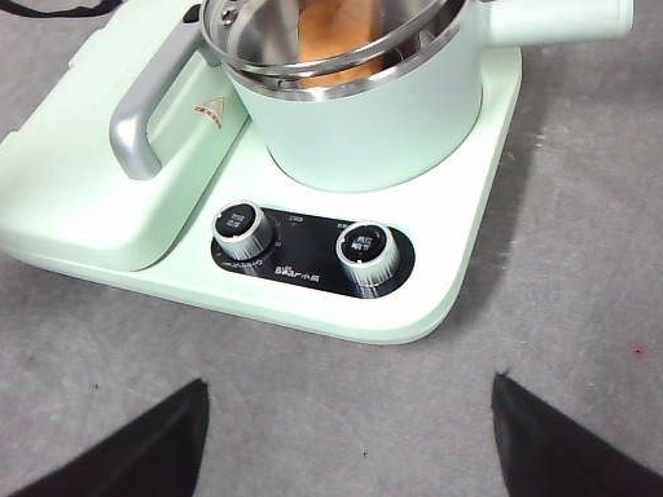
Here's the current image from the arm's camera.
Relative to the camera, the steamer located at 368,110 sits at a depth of 31.7 cm.
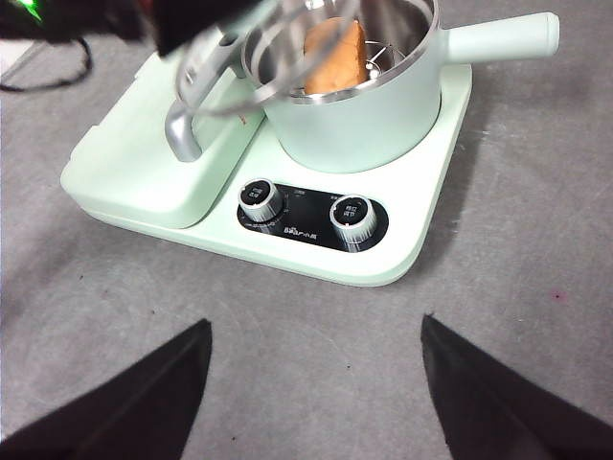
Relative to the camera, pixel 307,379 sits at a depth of 33.8 cm.
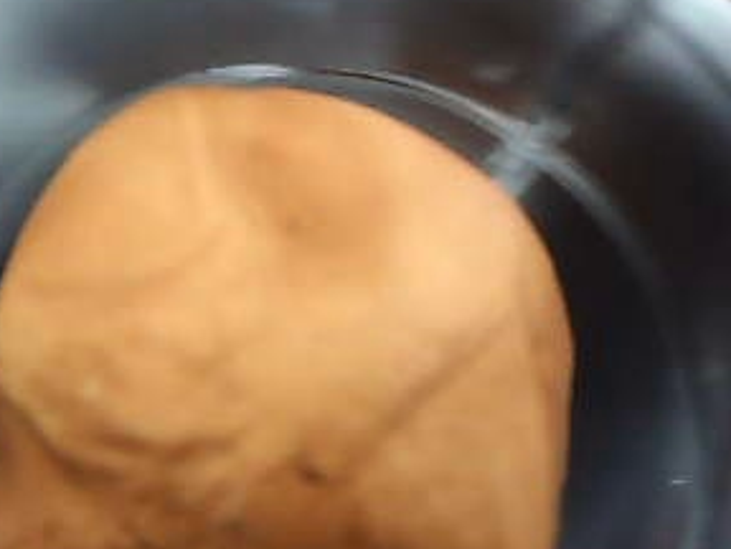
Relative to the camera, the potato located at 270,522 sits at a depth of 8.3 cm.
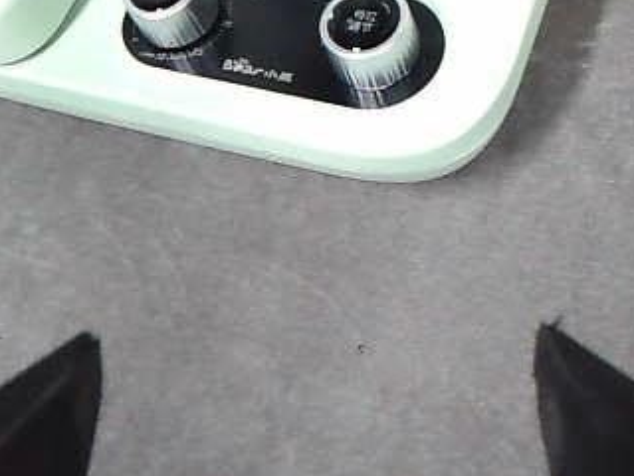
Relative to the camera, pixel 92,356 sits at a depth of 12.1 cm.
